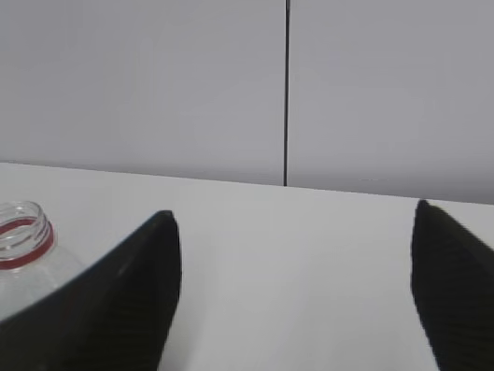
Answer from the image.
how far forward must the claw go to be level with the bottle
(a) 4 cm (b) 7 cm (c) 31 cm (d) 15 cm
(b)
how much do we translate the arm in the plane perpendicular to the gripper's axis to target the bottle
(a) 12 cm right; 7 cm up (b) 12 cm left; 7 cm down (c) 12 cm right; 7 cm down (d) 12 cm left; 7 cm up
(b)
